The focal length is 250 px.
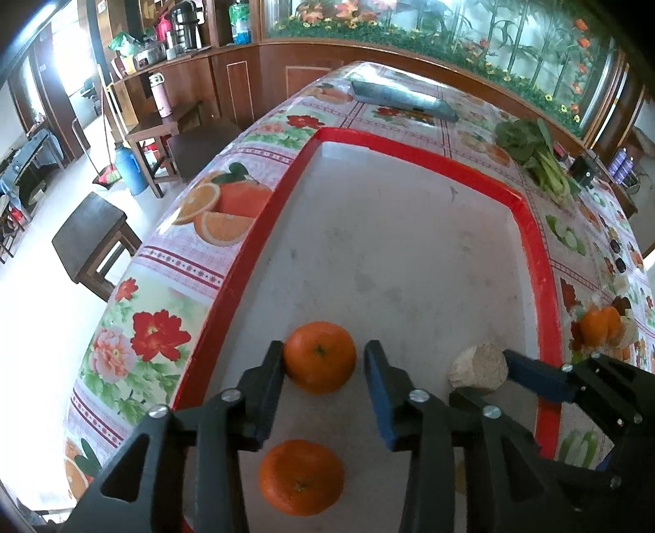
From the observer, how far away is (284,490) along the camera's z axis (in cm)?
7.0

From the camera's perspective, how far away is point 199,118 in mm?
1003

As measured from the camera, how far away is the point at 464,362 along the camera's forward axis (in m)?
0.11

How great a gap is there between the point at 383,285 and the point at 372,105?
280mm

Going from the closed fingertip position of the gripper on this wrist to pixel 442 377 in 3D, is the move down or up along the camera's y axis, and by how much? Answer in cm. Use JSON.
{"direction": "down", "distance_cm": 1.9}

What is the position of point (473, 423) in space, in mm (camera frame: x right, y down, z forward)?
(49, 46, 62)

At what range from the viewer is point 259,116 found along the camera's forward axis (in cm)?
114.4

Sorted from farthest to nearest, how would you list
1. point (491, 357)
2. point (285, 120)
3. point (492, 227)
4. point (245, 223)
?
point (285, 120) > point (492, 227) > point (245, 223) > point (491, 357)

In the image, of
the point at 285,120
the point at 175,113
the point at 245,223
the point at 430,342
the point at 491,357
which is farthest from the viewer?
the point at 175,113

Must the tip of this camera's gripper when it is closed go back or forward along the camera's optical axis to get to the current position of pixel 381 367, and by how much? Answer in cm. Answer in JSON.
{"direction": "back", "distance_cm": 3.6}

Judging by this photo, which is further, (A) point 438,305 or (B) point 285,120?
(B) point 285,120

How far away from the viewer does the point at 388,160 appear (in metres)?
0.19

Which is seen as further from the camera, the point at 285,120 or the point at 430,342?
the point at 285,120

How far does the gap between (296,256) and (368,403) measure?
0.10 meters

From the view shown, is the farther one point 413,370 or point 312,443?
point 413,370

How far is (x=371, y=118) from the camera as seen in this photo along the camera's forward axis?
0.844 feet

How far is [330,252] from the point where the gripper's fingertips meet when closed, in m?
0.06

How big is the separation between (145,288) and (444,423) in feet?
0.56

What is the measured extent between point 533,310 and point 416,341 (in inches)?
4.14

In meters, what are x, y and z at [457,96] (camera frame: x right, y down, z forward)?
(0.266, -0.371, 0.348)

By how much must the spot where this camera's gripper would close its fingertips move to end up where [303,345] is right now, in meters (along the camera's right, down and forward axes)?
(-0.008, -0.009, -0.028)

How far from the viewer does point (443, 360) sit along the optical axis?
0.13 m

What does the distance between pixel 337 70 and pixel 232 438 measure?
54.7 centimetres

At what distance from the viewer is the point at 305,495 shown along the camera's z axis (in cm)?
6.9

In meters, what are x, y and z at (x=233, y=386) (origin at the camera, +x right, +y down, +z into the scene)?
(-0.047, 0.054, 0.116)

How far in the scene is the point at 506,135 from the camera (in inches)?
10.59

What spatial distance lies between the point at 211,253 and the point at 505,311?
8.08 inches
